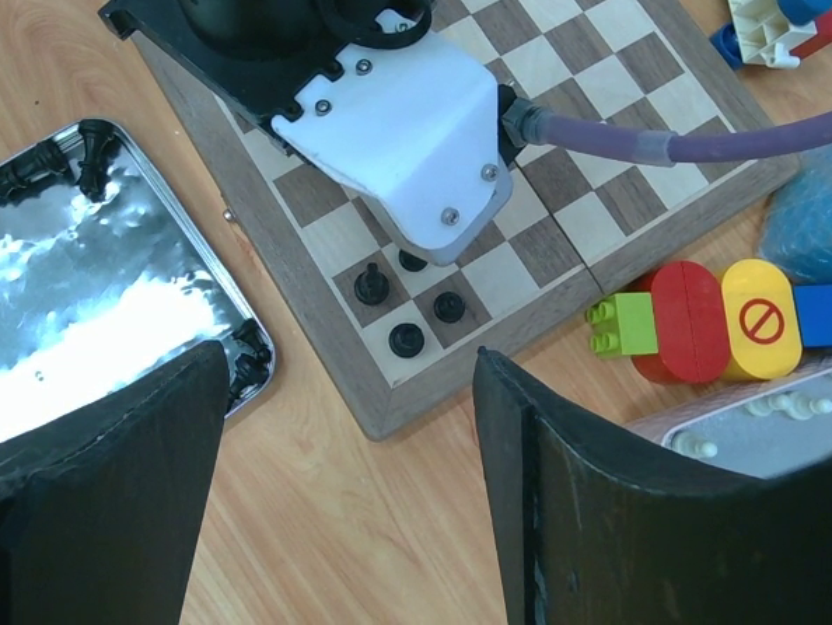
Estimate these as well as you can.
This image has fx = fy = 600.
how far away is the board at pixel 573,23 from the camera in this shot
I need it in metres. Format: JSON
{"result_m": 0.346}

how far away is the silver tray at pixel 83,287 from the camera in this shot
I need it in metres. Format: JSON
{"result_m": 0.325}

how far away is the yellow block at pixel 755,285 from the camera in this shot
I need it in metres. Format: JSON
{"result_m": 0.313}

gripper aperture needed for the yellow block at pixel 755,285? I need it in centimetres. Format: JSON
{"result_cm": 3.7}

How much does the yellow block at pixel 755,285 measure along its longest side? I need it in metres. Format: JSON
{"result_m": 0.062}

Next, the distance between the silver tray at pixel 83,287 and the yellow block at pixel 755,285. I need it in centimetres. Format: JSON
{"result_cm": 35.8}

